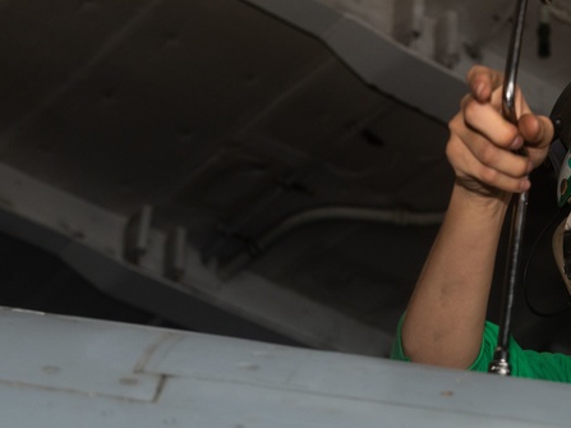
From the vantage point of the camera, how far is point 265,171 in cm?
768

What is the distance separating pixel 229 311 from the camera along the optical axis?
8.25m

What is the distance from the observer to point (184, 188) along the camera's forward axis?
7.84 metres

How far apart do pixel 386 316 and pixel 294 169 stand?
1.56 meters

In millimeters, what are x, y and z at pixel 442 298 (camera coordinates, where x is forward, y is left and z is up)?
(2487, -254, -136)

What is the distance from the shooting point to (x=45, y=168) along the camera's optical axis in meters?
7.77

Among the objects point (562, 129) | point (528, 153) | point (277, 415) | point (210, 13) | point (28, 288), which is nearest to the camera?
point (277, 415)

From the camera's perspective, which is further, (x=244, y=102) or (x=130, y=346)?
(x=244, y=102)

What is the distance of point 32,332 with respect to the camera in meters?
1.72

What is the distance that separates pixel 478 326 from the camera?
2.50 m

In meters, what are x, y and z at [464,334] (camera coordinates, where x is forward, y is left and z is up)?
(2.49, -0.29, -0.20)

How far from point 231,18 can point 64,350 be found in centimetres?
518

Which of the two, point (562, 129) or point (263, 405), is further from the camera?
point (562, 129)

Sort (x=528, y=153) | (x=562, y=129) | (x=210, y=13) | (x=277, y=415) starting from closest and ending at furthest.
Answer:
(x=277, y=415), (x=528, y=153), (x=562, y=129), (x=210, y=13)

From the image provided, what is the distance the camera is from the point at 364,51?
21.2 feet

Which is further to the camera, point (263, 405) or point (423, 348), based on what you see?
point (423, 348)

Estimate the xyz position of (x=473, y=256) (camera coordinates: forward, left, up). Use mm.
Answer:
(2470, -302, -68)

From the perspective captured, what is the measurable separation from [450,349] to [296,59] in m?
4.54

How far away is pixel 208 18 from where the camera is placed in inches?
266

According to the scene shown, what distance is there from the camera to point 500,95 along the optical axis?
84.3 inches

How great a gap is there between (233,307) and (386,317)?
1047mm

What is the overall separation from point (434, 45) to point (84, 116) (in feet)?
6.06

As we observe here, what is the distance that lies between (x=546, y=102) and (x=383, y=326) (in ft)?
7.92
